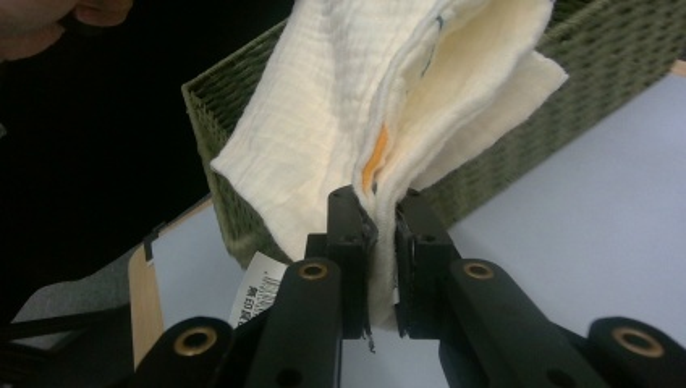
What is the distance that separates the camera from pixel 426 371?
0.752 ft

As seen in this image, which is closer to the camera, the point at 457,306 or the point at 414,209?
the point at 457,306

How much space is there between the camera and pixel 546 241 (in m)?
0.25

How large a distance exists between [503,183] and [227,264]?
10.54 inches

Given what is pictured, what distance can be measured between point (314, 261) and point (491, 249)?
0.22 meters

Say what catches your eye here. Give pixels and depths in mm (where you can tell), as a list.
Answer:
- basket wall (583, 55): 232 mm
- stacked layers (381, 122)
- white printed label (258, 291)

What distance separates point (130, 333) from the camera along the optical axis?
366 mm

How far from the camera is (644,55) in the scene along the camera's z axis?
26.8 centimetres

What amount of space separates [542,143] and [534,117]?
0.115 ft

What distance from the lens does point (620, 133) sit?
28.6 cm

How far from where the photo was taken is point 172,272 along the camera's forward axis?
0.37m

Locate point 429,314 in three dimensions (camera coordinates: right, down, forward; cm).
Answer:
(1.9, 2.7, 7.8)

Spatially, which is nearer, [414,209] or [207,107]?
[414,209]

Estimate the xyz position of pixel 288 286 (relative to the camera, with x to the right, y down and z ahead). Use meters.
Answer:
(-0.010, 0.018, 0.067)

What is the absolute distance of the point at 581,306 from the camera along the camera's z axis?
0.22 m

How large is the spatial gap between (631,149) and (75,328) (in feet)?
5.08

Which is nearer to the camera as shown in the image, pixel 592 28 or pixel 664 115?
pixel 592 28

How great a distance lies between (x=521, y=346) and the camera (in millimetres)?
51
